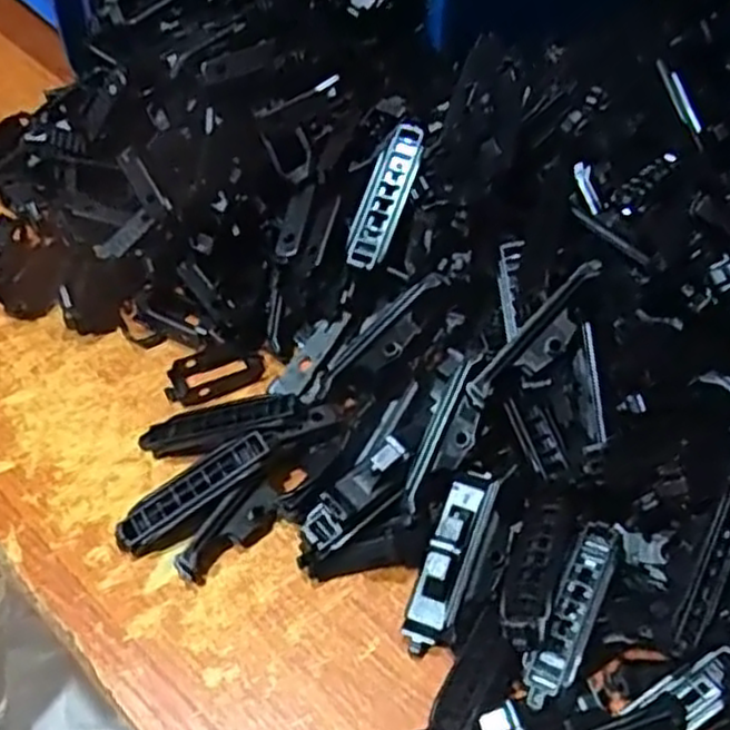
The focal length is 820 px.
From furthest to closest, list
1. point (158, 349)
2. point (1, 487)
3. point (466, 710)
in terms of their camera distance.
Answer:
point (158, 349), point (1, 487), point (466, 710)

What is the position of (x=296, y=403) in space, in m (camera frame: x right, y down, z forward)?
(-0.032, 0.018, 0.384)

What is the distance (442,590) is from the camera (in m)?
0.343

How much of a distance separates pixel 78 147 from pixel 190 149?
0.223 ft

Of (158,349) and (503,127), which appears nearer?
(503,127)

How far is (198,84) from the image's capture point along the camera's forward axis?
16.13 inches

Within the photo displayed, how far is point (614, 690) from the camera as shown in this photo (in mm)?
324

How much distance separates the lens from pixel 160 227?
1.419 ft

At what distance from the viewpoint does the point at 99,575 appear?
0.355 m

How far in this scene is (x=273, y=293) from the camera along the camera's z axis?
1.384 feet

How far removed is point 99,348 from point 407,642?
22.5cm

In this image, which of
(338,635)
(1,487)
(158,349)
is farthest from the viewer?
(158,349)

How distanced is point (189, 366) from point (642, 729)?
0.871 ft

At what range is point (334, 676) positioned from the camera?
331 millimetres

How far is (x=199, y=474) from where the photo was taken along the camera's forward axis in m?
0.365

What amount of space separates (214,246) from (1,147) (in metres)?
0.183

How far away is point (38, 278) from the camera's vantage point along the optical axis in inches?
17.24

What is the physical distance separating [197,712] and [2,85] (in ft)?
1.605

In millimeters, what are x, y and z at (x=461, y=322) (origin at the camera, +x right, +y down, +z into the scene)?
(46, -20, 391)

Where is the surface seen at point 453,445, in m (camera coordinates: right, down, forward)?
(0.038, 0.035, 0.351)

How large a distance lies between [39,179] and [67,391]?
0.467 ft

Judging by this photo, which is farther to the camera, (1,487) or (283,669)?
(1,487)

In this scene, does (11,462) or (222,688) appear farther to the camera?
(11,462)
